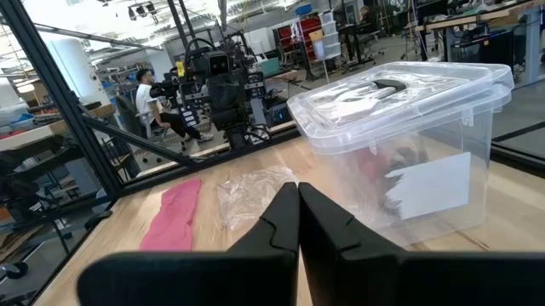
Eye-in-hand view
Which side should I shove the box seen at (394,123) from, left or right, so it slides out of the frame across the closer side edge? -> left
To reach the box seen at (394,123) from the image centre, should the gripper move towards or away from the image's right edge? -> towards
